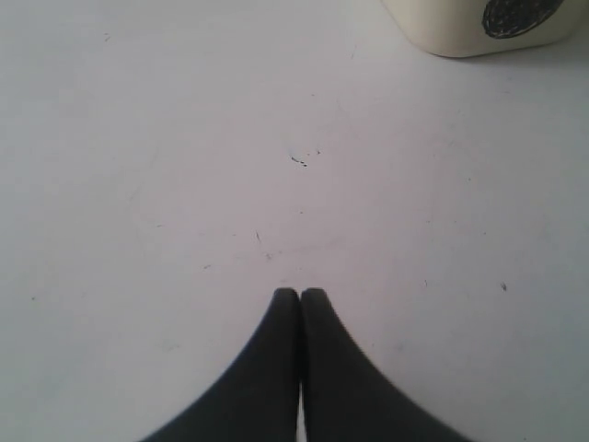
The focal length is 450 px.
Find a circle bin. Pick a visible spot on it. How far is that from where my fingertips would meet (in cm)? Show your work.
Where the fingertips would meet: at (299, 321), depth ≈ 12.0 cm
Circle bin: at (460, 28), depth ≈ 36.7 cm
Ahead = object depth - fingertip depth = 36.7 - 12.0 = 24.7 cm
Right of the fingertips ≈ 13.3 cm
Down from the fingertips ≈ -17.0 cm
Straight-line distance = sqrt(ahead^2 + right^2 + down^2) = sqrt(24.7^2 + 13.3^2 + (-17.0)^2) = 32.8 cm
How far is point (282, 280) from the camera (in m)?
0.25
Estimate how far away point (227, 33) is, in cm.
44.1
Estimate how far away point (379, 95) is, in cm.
36.5
